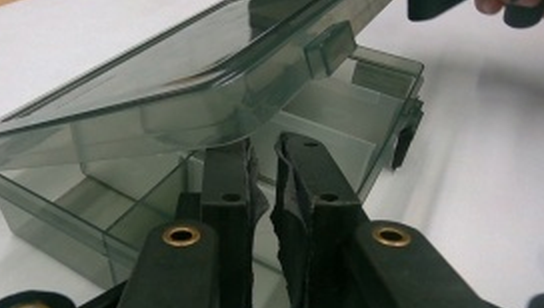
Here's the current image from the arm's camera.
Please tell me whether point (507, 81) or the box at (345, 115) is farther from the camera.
Point (507, 81).
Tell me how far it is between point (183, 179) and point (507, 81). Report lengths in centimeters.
Roughly 29.4 centimeters.
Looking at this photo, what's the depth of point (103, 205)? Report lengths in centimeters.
Roughly 19.6 centimeters.
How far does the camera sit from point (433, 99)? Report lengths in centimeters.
Roughly 32.0 centimeters.
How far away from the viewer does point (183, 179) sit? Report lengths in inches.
Roughly 6.6 inches.
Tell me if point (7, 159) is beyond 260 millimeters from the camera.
No.
